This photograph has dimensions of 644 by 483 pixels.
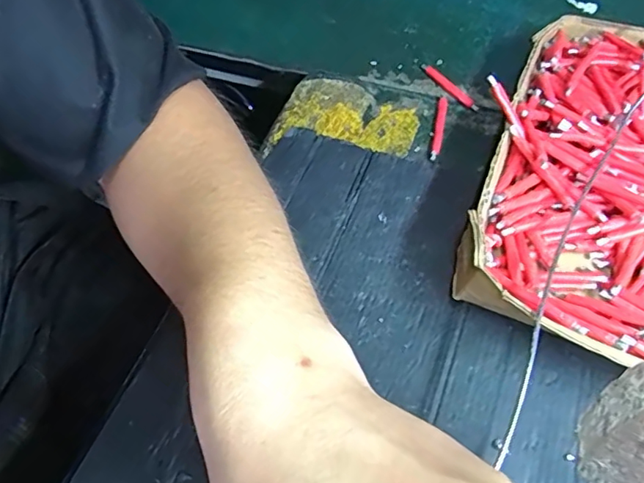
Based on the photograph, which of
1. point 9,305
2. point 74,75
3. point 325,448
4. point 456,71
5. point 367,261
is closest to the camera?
point 325,448

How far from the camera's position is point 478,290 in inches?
9.90

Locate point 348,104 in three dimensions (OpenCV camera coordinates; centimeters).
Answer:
(1.9, -9.6, 37.3)

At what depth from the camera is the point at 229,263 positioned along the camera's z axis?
0.193 meters

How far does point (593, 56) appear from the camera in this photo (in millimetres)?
329

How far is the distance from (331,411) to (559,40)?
1.046ft

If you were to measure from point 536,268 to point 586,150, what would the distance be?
74mm

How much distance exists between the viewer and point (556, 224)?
0.280 m

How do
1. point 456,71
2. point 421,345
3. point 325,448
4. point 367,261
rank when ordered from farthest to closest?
point 456,71 → point 367,261 → point 421,345 → point 325,448

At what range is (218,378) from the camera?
16.2 cm

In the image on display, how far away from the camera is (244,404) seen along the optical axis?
155 mm

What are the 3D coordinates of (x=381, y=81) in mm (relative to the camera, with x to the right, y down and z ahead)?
(43, -117, 388)

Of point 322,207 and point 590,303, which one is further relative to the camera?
point 322,207

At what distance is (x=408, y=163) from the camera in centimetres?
33.8

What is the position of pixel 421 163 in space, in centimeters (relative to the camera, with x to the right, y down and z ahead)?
(6.3, -5.0, 33.8)

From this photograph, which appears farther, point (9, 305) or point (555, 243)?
point (9, 305)

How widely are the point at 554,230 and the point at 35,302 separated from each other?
1.096 feet

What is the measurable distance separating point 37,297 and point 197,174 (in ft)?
0.664

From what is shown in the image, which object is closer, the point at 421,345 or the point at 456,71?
the point at 421,345

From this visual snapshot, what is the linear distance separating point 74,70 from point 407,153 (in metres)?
0.199

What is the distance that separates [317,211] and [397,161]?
0.063 meters

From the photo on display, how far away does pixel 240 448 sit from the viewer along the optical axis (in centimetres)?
14.8

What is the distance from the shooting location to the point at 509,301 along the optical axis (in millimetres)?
235
